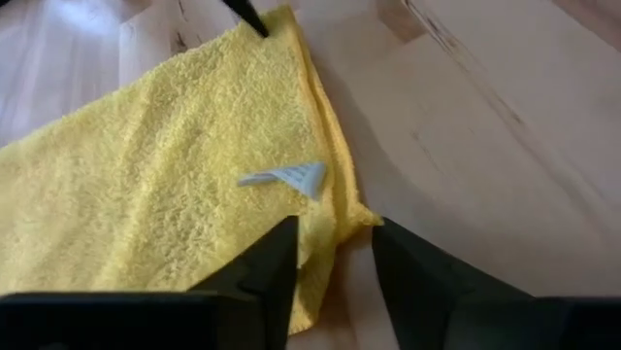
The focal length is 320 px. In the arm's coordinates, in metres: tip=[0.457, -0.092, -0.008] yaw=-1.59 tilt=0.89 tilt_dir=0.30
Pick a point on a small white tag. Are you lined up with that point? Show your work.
Small white tag: at (303, 176)
Going straight down, the gripper lands at: (341, 232)
Offset right in the picture ≈ -0.012 m
Offset up in the picture ≈ 0.022 m
Picture right, in the arm's axes = (cos(yaw), sin(yaw)) = (cos(-1.59), sin(-1.59)) = (-0.019, -1.000)
Picture up, in the arm's axes = (-sin(yaw), cos(yaw)) = (1.000, -0.019)
Move = offset right × picture right + offset up × picture up = -0.012 × (-0.019, -1.000) + 0.022 × (1.000, -0.019) = (0.022, 0.012) m
Goal = tip + move = (0.457, -0.092) + (0.022, 0.012) = (0.479, -0.080) m
Distance to move = √(0.022² + 0.012²) = 0.025 m
Lined up (within 0.02 m)? 0.025 ≥ 0.02, so no
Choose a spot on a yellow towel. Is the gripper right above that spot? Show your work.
Yellow towel: at (130, 215)
Going straight down, the gripper lands at: (341, 232)
Offset right in the picture ≈ -0.098 m
Offset up in the picture ≈ 0.017 m
Picture right, in the arm's axes = (cos(yaw), sin(yaw)) = (cos(-1.59), sin(-1.59)) = (-0.019, -1.000)
Picture up, in the arm's axes = (-sin(yaw), cos(yaw)) = (1.000, -0.019)
Move = offset right × picture right + offset up × picture up = -0.098 × (-0.019, -1.000) + 0.017 × (1.000, -0.019) = (0.019, 0.098) m
Goal = tip + move = (0.457, -0.092) + (0.019, 0.098) = (0.476, 0.006) m
Distance to move = √(0.019² + 0.098²) = 0.100 m
Lined up (within 0.02 m)? 0.100 ≥ 0.02, so no
